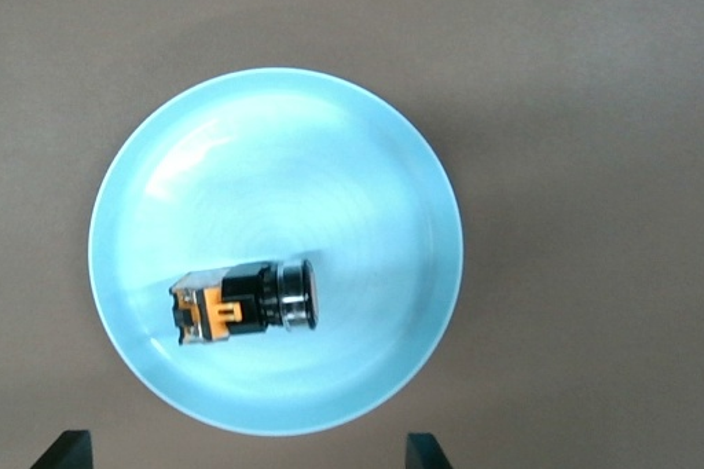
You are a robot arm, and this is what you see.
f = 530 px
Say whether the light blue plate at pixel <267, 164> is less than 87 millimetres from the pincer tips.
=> Nope
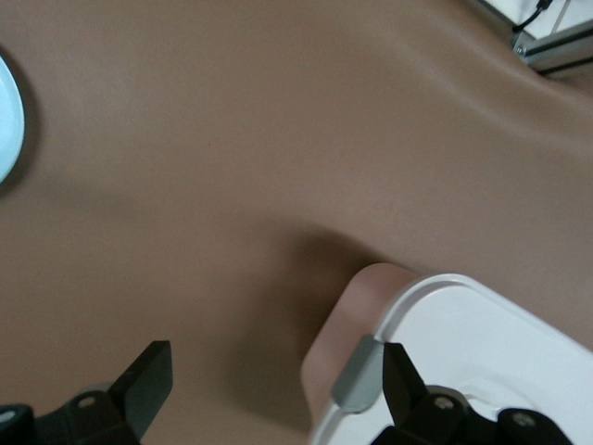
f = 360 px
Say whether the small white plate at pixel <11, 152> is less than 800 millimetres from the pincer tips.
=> Yep
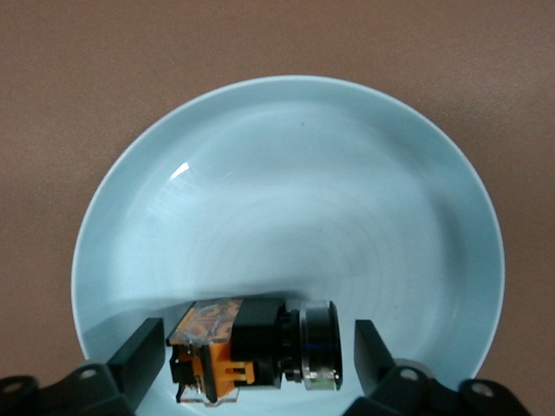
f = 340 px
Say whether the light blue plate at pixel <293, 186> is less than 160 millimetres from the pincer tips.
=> Yep
